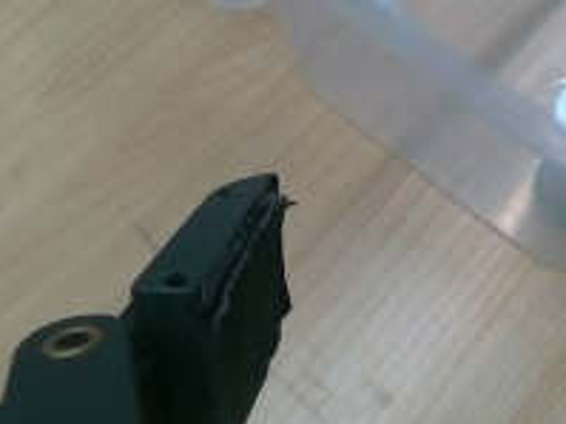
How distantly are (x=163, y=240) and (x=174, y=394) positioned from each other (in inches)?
7.94

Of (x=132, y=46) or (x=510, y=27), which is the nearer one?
(x=510, y=27)

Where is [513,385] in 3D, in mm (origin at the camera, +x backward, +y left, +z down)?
(-213, -82, 62)

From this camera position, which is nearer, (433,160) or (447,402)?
(447,402)

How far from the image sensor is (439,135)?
257mm

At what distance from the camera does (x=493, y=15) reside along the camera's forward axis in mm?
275

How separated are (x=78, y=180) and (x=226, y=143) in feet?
0.225

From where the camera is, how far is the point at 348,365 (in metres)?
0.232

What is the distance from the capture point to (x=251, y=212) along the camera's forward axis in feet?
0.297

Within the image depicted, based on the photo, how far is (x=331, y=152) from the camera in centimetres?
27.0

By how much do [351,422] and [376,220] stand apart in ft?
0.257

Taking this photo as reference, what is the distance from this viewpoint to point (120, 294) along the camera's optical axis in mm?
269

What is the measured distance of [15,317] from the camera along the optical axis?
27.8 cm

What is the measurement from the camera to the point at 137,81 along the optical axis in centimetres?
31.3

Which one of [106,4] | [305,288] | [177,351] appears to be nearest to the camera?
[177,351]

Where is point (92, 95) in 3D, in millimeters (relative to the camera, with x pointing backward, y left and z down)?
(-316, 90, -57)

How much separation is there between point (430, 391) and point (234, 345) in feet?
0.522

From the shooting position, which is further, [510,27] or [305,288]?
[510,27]

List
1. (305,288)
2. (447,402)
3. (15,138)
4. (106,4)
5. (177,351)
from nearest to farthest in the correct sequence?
(177,351) → (447,402) → (305,288) → (15,138) → (106,4)

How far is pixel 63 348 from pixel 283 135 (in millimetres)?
213

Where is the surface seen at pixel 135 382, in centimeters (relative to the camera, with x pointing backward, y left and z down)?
(-6.7, 1.4, 1.7)

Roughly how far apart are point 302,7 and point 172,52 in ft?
0.396

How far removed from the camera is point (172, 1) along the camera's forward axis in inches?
12.98
